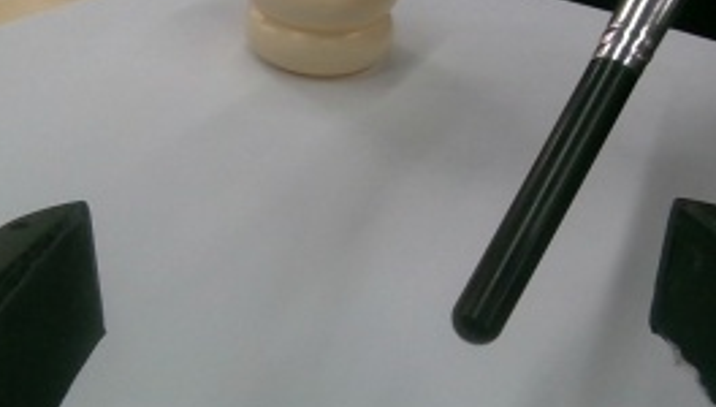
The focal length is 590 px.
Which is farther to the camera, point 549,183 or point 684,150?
point 684,150

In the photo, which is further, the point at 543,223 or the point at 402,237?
the point at 402,237

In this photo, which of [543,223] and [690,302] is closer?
[690,302]

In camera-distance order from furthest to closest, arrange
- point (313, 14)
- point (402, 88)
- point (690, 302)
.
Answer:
1. point (402, 88)
2. point (313, 14)
3. point (690, 302)

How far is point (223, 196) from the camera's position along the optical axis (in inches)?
11.30

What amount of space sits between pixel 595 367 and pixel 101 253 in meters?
0.21

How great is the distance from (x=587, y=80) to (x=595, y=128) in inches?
0.53

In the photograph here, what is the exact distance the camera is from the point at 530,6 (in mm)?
515

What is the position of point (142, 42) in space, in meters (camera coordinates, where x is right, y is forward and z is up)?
(-0.152, 0.400, 0.114)

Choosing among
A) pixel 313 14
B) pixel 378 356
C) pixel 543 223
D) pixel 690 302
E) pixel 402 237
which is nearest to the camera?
pixel 690 302

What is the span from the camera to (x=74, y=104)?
334 millimetres

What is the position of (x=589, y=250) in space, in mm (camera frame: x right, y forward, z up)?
(109, 289, -22)

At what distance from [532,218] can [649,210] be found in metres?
0.21

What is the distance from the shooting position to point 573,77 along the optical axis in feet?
1.39

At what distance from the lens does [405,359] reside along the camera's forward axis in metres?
0.23

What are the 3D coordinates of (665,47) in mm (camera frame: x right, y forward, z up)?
(241, 476, 123)

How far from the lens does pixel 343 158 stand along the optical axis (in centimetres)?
32.1

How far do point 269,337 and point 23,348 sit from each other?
0.17 meters

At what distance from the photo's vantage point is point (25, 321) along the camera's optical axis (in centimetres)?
6.8

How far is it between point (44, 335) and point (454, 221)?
0.24 meters

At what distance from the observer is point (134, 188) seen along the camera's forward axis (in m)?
0.28

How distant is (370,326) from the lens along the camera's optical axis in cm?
23.9

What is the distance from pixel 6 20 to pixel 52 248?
47.0 cm
